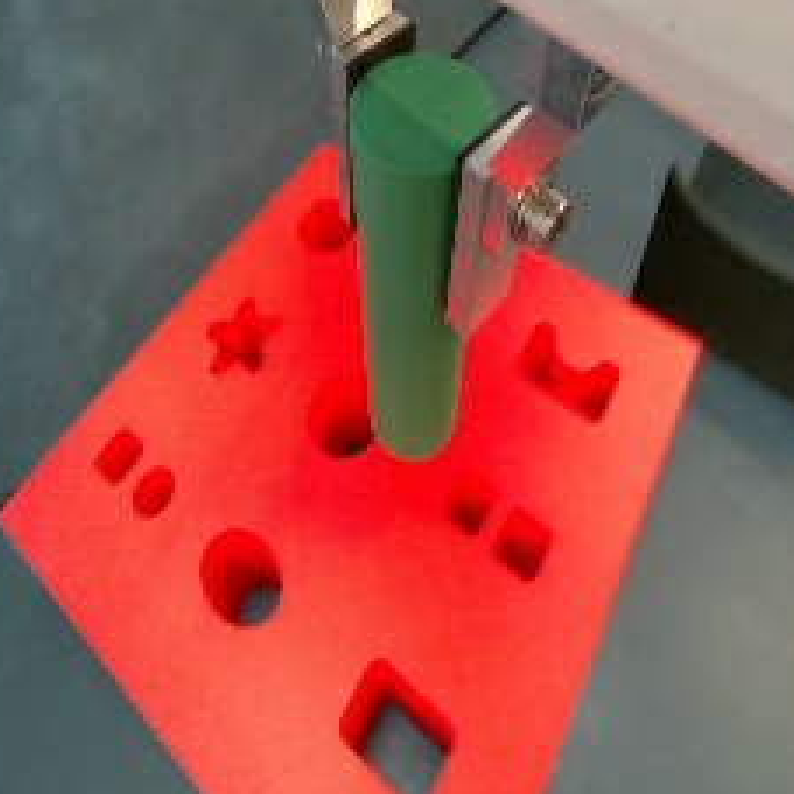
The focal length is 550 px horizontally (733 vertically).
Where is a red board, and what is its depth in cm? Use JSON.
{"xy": [466, 592], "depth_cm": 20.6}
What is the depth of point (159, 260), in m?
0.336
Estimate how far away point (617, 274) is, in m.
0.339
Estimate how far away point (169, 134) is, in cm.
34.0
